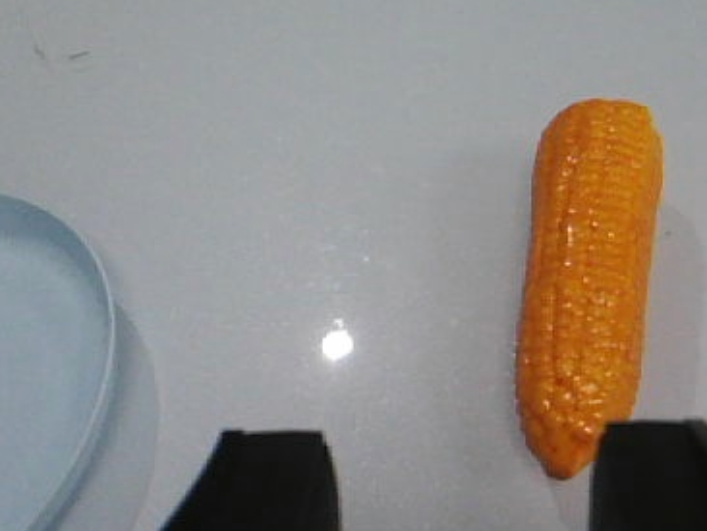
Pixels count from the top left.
Of point (636, 280) and point (107, 468), the camera is closer to point (636, 280).
Of point (76, 294) and point (464, 354), the camera is closer to point (464, 354).
Of point (462, 342) and point (391, 143), the camera is closer to point (462, 342).
The estimated depth of point (686, 180) from the camera is 35.0 cm.
The straight-line distance between point (391, 143) and point (636, 280) is 13.7 cm.
The vector from point (76, 294) to point (462, 342) has a length of 15.3 cm.
